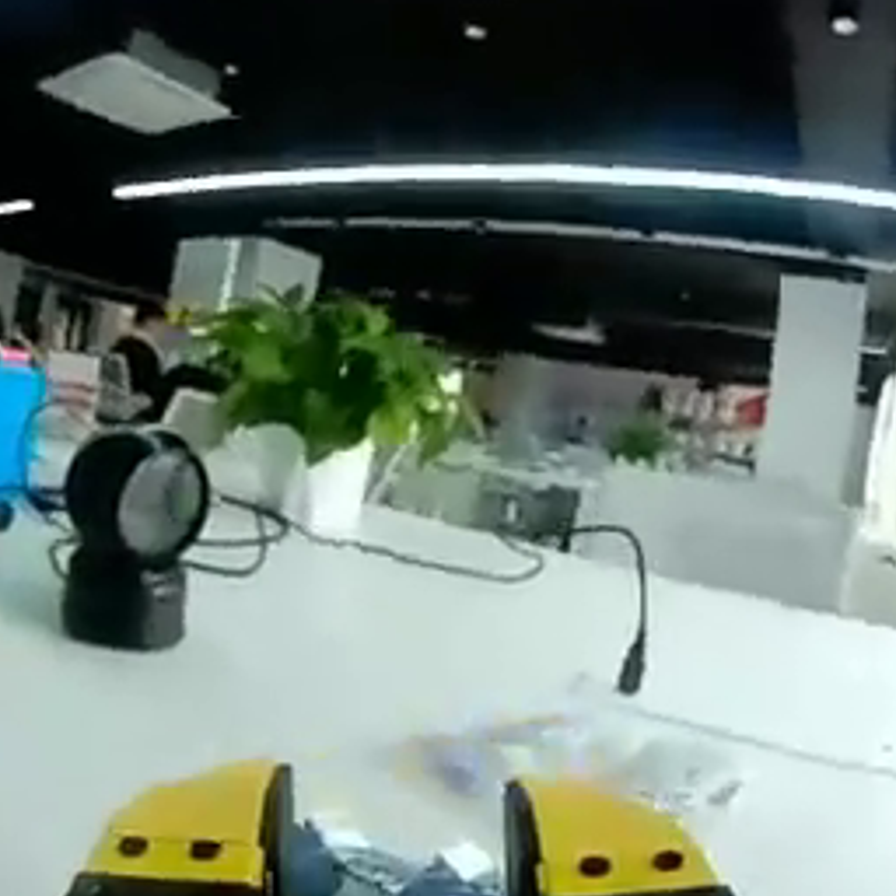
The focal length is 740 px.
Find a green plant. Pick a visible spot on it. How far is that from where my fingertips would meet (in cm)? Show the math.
Where the fingertips would meet: at (497, 722), depth: about 12.8 cm
Green plant: at (323, 369), depth: about 88.7 cm
Forward = object depth - fingertip depth = 88.7 - 12.8 = 75.9 cm
Right of the fingertips: about -14.6 cm
Down from the fingertips: about -11.5 cm
Straight-line distance = sqrt(forward^2 + right^2 + down^2) = sqrt(75.9^2 + (-14.6)^2 + (-11.5)^2) = 78.1 cm
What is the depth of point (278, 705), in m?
0.39
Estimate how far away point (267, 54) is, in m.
3.42
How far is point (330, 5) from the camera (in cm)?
293.0
